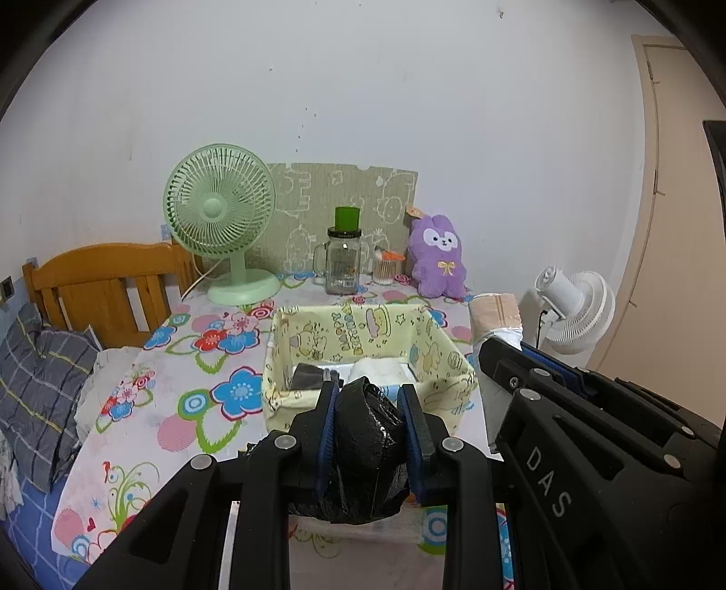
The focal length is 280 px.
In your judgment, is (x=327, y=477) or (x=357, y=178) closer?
(x=327, y=477)

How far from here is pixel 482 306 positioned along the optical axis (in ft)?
0.491

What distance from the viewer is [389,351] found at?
387mm

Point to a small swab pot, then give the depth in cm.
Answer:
(386, 268), 65.9 cm

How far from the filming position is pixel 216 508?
56 mm

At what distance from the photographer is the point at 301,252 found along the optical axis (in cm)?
69.5

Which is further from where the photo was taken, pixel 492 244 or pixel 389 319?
pixel 492 244

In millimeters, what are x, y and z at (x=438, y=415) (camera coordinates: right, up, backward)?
(72, -98, -261)

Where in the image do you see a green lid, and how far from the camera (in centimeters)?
(347, 219), 54.5 centimeters

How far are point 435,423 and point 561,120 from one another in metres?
1.023

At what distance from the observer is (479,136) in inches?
23.41

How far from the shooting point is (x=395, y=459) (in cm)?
9.0

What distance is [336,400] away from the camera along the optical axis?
0.107m

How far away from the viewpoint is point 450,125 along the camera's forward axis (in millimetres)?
574

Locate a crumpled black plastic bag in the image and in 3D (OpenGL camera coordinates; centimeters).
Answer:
(368,436), at (0.1, -4.2, -9.2)

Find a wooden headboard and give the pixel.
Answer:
(105, 286)

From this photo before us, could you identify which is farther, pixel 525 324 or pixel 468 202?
pixel 525 324

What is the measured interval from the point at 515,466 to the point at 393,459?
43 mm

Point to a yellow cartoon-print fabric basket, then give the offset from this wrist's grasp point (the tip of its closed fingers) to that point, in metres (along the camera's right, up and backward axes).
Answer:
[447, 352], offset (0.089, -0.004, -0.165)

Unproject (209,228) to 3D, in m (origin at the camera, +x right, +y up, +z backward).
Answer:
(-0.272, 0.155, -0.413)

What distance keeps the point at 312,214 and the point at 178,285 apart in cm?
43.2

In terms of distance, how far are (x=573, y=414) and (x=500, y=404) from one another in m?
0.052

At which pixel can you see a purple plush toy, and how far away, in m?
(438, 257), 0.620 m
